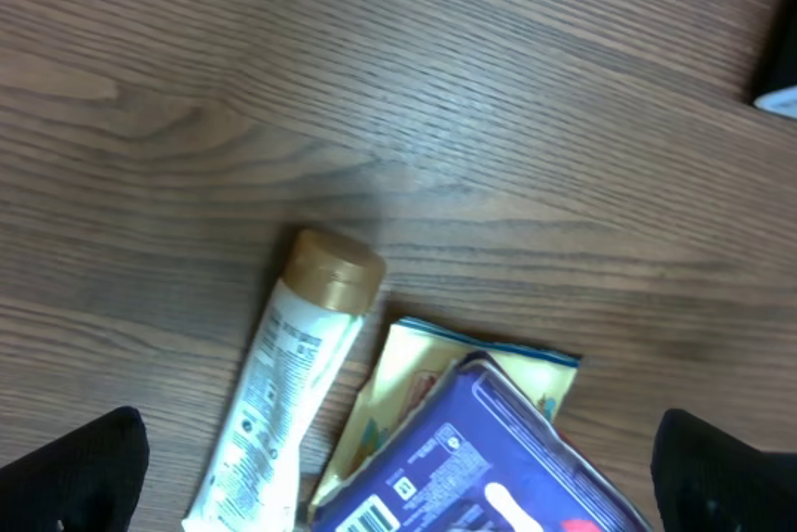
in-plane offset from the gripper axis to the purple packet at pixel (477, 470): Right: 4.0 centimetres, then down: 10.9 centimetres.
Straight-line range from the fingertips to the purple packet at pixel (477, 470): 14.5 centimetres.
